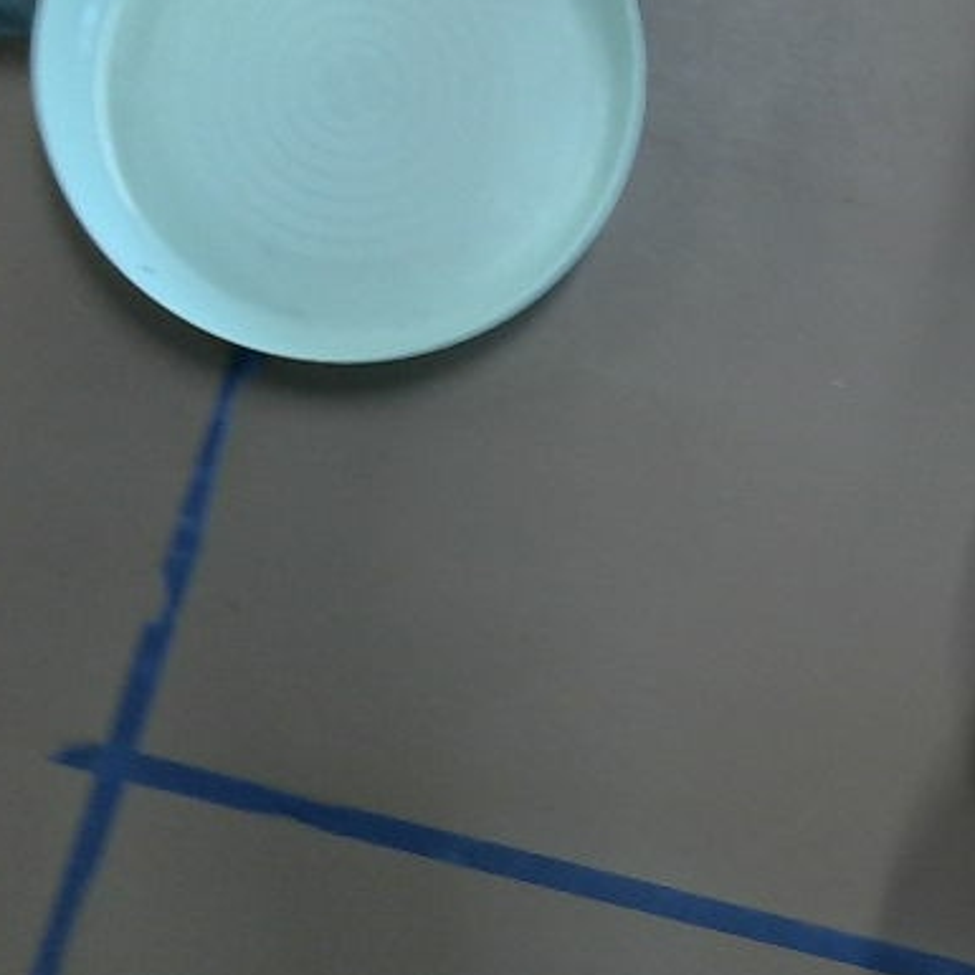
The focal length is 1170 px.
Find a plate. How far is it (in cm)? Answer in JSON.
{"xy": [343, 125], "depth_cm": 38.7}
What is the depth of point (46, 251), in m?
0.38
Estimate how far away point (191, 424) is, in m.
0.38
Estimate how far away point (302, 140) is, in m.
0.39
